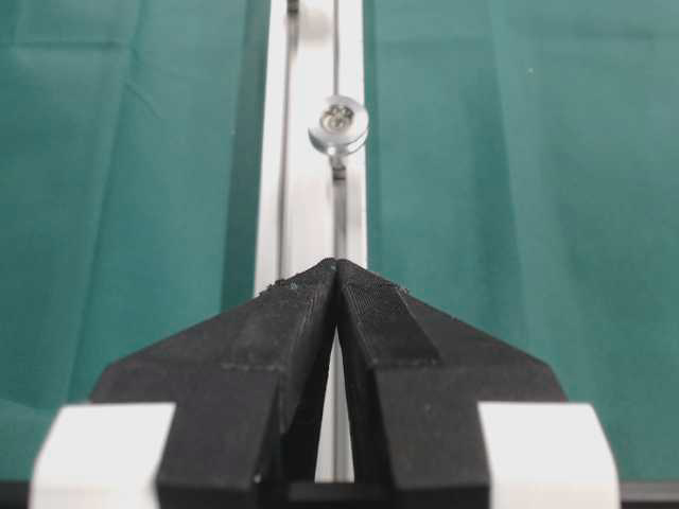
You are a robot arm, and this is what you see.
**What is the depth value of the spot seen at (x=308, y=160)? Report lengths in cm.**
42.1

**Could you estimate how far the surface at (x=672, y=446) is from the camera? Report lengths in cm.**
34.0

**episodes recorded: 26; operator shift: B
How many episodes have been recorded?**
26 episodes

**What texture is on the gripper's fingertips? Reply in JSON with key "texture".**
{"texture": "fine ridges"}

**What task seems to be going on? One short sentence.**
The gripper seems to be approaching a small round metal piece on a white slotted strip.

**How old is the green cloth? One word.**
Unknown

